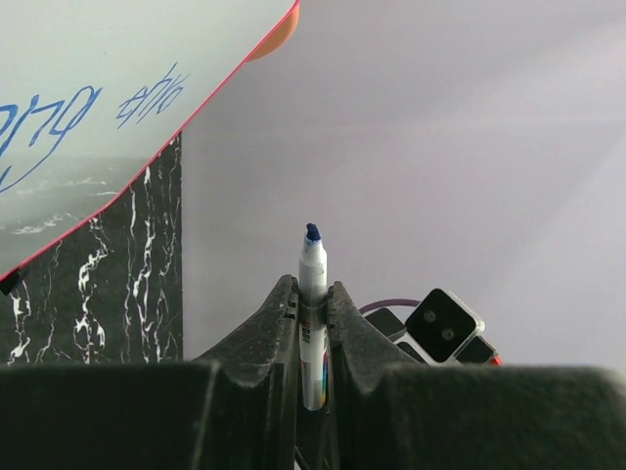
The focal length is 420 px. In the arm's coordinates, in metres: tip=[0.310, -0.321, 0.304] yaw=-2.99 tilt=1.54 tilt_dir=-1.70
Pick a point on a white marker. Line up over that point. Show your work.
White marker: at (310, 284)
Going straight down, the gripper lands: left of the image
Error right in the image ≈ -0.026 m, after correcting for the viewing angle (in raw pixels, the point is right of the landing spot)
Error up in the image ≈ -0.007 m
Image right, in the arm's axes = (cos(yaw), sin(yaw)) = (cos(-2.99), sin(-2.99)) = (-0.989, -0.151)
Image up, in the arm's axes = (-sin(yaw), cos(yaw)) = (0.151, -0.989)
Move = error right * image right + error up * image up = -0.026 * (-0.989, -0.151) + (-0.007) * (0.151, -0.989) = (0.025, 0.011) m
Target = tip + move = (0.310, -0.321) + (0.025, 0.011) = (0.335, -0.310) m
Length of the move = sqrt(0.025^2 + 0.011^2) = 0.027 m
Already lined up (within 0.02 m)? 0.027 >= 0.02, so no
